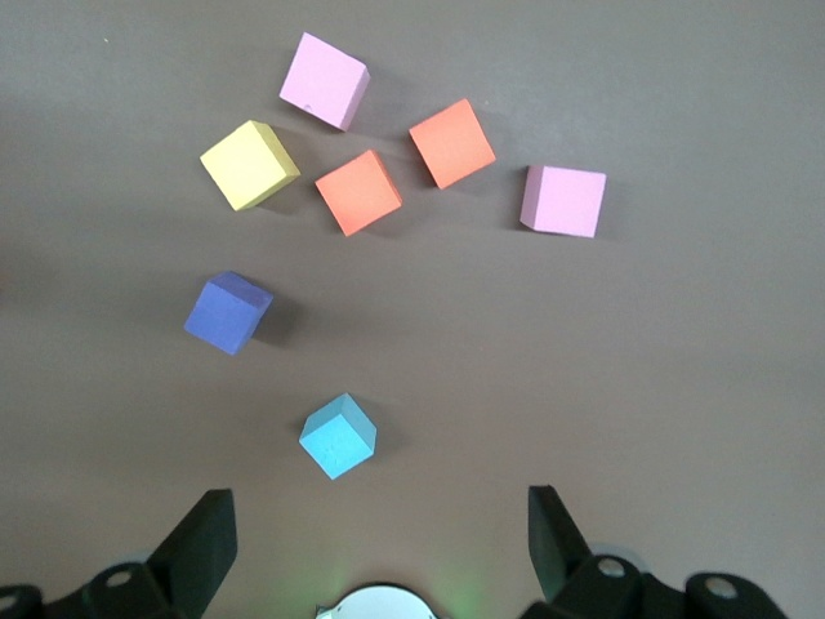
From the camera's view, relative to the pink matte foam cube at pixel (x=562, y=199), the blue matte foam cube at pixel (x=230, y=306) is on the left.
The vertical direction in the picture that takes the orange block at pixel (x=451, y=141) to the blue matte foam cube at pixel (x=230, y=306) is down.
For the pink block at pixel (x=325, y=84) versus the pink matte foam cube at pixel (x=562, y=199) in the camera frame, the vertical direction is up.
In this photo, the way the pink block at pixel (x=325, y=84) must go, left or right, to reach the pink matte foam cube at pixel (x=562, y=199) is right.
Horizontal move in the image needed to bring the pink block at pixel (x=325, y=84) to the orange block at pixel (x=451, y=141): right.
